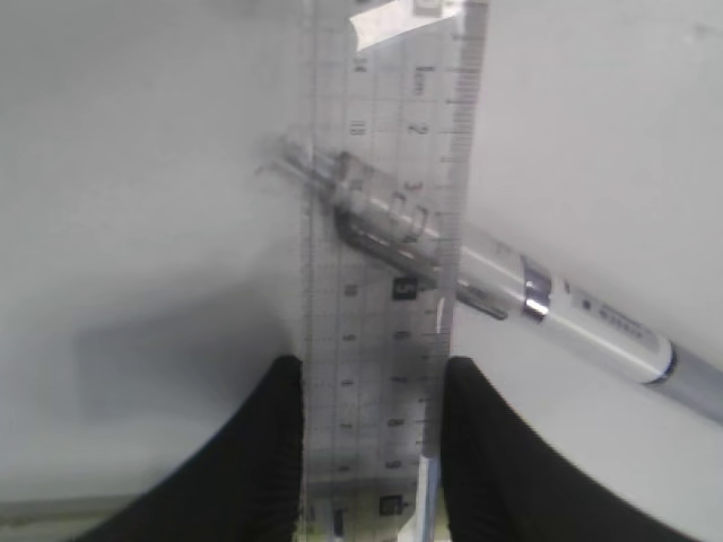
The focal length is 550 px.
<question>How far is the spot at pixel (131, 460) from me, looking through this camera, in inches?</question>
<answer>~4.7 in</answer>
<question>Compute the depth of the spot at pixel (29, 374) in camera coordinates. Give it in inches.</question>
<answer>~4.4 in</answer>
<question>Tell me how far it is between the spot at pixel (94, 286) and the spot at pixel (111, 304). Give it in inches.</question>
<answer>~0.2 in</answer>
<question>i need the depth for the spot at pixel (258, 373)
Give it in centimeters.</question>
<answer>~11.7 cm</answer>
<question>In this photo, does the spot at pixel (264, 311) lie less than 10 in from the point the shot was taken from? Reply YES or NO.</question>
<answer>YES</answer>
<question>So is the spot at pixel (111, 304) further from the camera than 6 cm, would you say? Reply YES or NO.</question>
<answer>YES</answer>
